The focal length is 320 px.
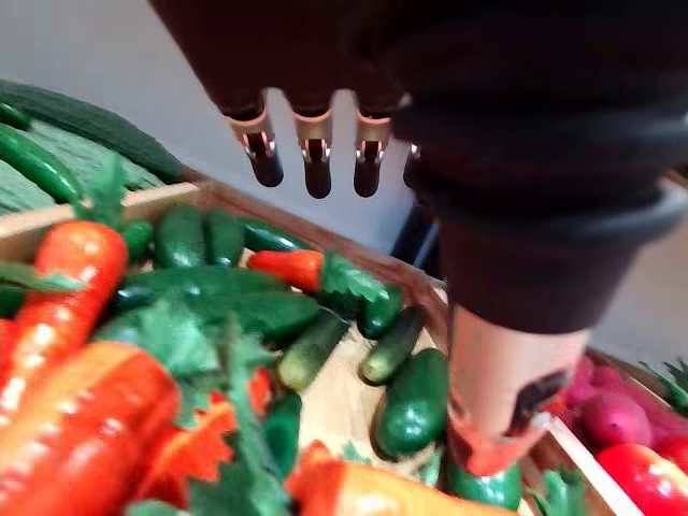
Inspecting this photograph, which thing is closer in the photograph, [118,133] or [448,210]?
[448,210]

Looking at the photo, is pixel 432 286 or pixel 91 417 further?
pixel 432 286

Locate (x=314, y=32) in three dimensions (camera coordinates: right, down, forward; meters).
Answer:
(-0.008, -0.045, 0.063)

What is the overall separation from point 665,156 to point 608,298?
0.121ft

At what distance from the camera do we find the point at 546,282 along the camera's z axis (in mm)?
64

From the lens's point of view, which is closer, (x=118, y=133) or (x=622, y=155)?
(x=622, y=155)

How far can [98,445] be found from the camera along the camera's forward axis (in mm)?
64

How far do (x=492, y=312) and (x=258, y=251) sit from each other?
304 millimetres

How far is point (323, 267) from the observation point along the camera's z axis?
0.874 feet

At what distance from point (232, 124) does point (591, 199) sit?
0.472 ft

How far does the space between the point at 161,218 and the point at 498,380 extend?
0.28 meters

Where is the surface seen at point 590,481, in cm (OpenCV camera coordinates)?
(13.2, 11.9, 17.9)

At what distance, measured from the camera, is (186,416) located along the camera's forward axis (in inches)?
3.57

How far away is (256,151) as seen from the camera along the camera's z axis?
17.1 cm

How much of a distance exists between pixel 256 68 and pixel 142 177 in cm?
30.6

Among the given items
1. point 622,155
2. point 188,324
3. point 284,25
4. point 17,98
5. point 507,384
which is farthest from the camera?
point 17,98

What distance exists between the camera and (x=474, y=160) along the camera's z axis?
1.86 inches

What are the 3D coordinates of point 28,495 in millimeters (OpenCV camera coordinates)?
(-65, 45, 62)

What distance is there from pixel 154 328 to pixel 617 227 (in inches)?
5.27

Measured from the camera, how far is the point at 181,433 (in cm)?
8.5

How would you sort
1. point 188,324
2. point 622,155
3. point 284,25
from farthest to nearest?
point 188,324, point 284,25, point 622,155

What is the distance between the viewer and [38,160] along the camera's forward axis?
0.686 ft

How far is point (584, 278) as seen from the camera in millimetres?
49
